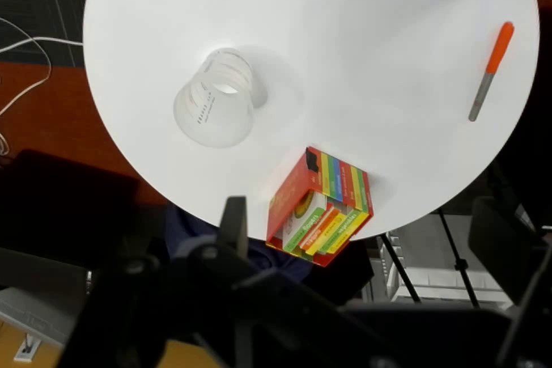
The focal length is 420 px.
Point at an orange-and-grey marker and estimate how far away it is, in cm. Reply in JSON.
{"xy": [506, 31], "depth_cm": 50.4}
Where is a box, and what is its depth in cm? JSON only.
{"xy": [319, 208], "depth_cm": 55.4}
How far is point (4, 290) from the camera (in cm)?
166.1
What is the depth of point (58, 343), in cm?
173.0
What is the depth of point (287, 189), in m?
0.655
